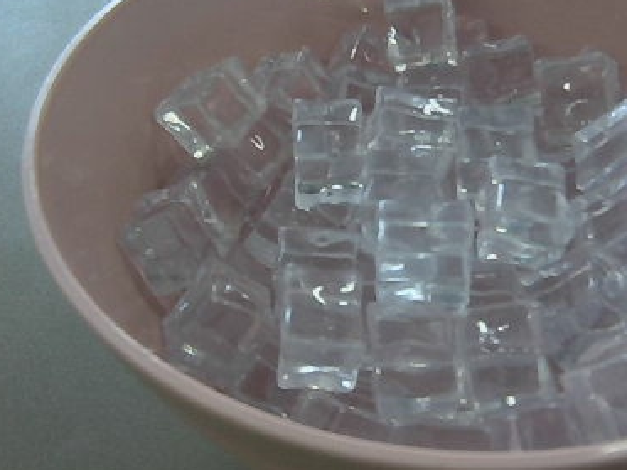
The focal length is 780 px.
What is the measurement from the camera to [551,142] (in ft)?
0.74

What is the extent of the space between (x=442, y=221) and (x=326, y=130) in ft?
0.15

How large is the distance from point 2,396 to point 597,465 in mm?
195

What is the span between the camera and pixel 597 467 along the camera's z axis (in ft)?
0.40

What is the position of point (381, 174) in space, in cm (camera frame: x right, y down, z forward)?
(1.9, -1.7, 21.9)

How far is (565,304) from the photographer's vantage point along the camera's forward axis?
0.20 metres

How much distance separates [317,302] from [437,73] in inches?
3.70

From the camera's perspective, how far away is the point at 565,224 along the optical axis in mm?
207

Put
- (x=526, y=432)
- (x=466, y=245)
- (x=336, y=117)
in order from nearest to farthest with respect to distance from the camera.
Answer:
(x=526, y=432) < (x=466, y=245) < (x=336, y=117)

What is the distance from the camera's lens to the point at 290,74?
0.25 m

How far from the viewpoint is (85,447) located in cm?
23.8

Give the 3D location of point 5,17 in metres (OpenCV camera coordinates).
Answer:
(-0.158, -0.112, 0.414)

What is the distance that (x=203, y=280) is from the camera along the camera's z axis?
0.21 metres

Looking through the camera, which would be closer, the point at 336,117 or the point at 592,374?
the point at 592,374

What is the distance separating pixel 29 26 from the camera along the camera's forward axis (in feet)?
1.33

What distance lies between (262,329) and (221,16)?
0.10 meters

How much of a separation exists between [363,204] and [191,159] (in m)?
0.06

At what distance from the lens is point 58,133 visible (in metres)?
0.20

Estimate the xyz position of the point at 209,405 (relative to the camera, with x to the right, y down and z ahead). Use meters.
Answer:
(-0.017, 0.029, 0.133)

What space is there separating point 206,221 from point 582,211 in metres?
0.10

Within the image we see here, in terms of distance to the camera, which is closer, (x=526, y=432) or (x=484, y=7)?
(x=526, y=432)

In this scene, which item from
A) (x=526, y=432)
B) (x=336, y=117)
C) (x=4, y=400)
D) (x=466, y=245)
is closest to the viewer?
(x=526, y=432)
